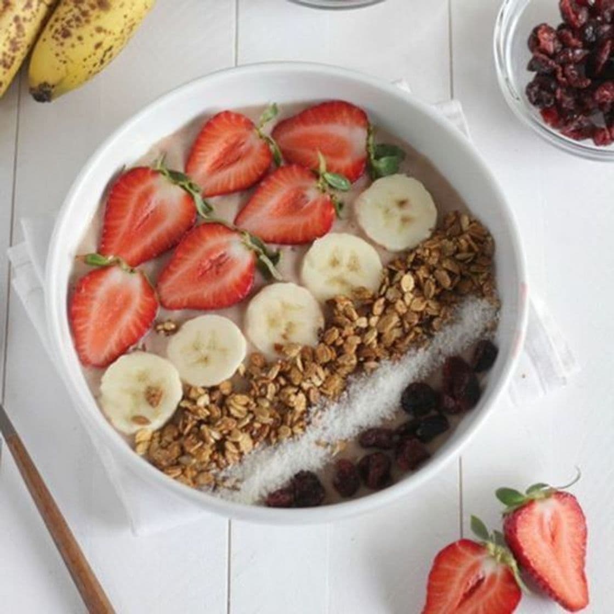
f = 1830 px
Question: Estimate the camera's range to the strawberry half at pixel (110, 311). No need to be exact.
Answer: Its depth is about 677 mm.

Question: Quick one: depth of the white cloth napkin? No need to be exact.
Answer: That's 689 mm.

Question: What's the white ceramic bowl at pixel (285, 92)'s width? No need to be exact.
Answer: roughly 175 mm

